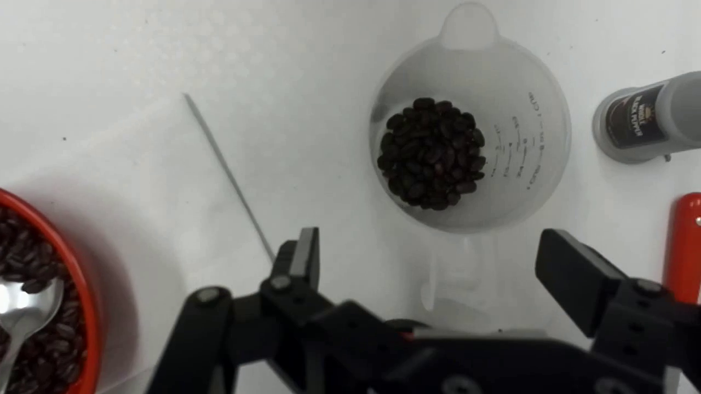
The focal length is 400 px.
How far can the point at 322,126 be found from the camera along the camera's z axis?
0.251 m

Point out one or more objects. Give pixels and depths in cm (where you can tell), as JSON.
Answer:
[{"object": "pepper jar", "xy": [626, 123], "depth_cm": 23.0}, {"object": "clear measuring cup", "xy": [520, 137]}, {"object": "red bowl", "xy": [90, 311], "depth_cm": 19.5}]

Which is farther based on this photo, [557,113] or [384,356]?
[557,113]

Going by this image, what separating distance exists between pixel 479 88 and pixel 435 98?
0.094 ft

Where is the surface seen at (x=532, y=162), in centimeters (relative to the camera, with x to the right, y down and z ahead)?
(11.3, -2.2, 25.2)

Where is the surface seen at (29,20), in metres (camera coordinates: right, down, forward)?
(-0.203, -0.112, 0.253)

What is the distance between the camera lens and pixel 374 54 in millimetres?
251

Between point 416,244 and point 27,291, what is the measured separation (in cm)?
23.2

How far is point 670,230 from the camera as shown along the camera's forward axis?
0.257 metres

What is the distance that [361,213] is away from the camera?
0.253 meters

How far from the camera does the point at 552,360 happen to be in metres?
0.090

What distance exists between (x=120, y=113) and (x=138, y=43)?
4.5 cm

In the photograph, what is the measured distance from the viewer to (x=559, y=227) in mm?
258

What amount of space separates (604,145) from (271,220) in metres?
0.214

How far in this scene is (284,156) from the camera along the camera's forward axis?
0.252 metres

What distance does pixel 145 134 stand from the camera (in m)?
0.250

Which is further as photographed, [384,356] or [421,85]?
[421,85]
